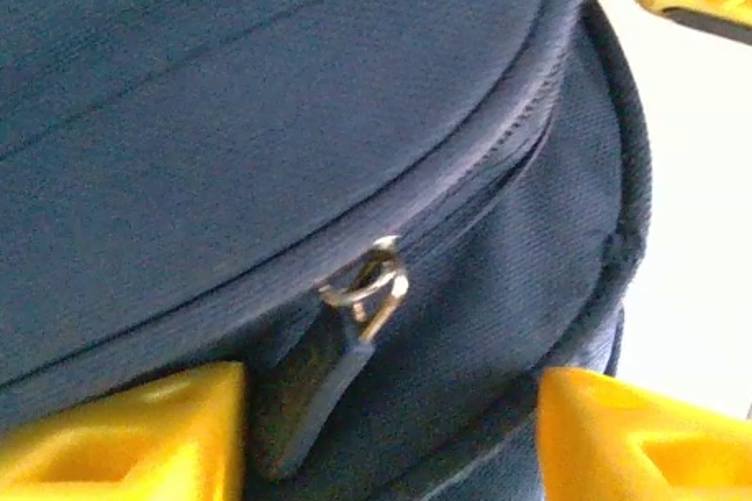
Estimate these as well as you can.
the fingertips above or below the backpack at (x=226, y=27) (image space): Below.
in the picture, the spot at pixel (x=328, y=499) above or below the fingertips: Below.
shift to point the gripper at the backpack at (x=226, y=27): Left: 0.020 m, up: 0.053 m.
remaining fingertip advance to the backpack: 0.006 m.
